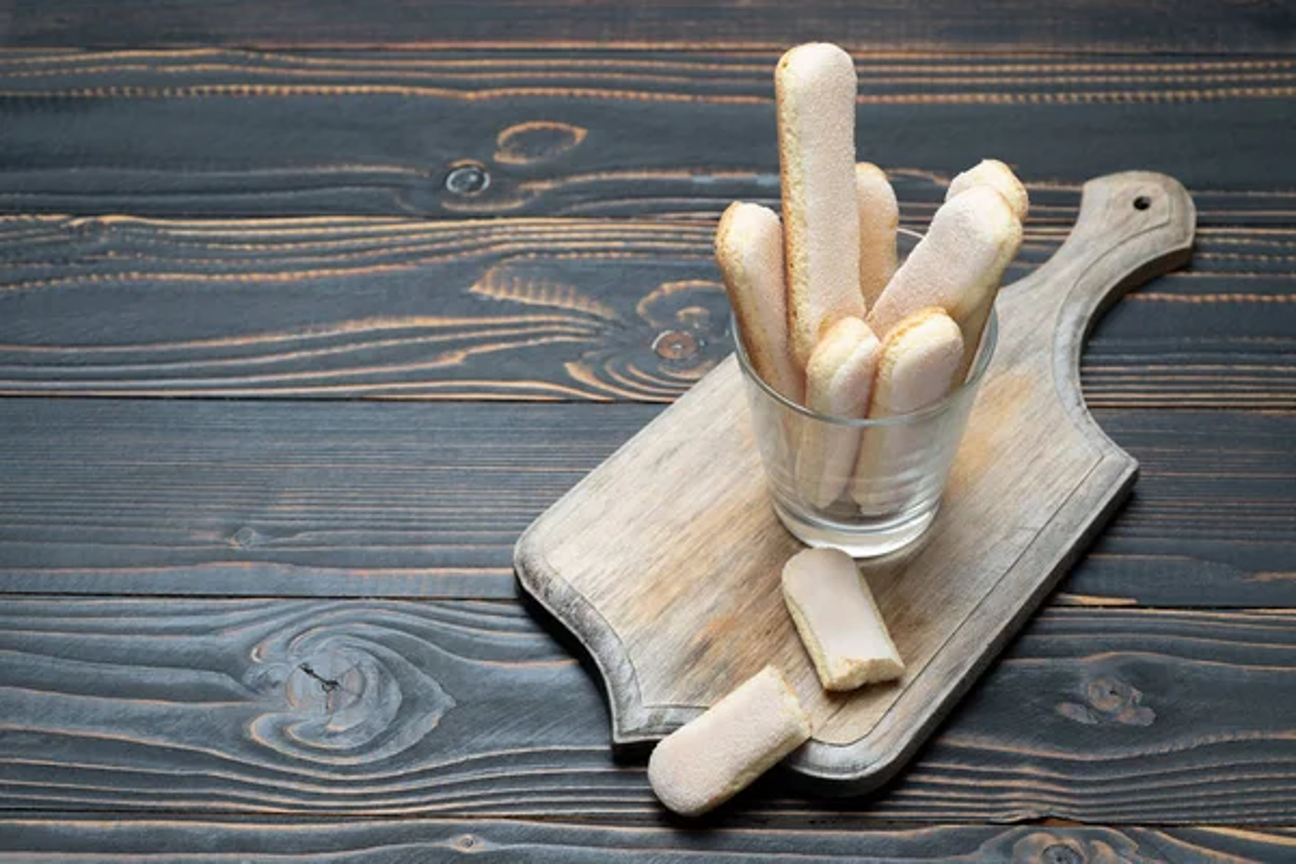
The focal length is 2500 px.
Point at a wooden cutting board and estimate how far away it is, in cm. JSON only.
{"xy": [938, 601], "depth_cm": 81.7}
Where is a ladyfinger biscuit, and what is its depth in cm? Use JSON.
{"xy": [817, 191], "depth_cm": 75.4}
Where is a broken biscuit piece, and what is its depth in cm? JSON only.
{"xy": [729, 746], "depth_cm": 77.7}
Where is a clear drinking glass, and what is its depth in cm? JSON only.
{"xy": [862, 461], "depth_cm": 78.5}
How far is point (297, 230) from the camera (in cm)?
96.6
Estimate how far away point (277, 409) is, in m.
0.907
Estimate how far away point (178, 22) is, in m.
1.050
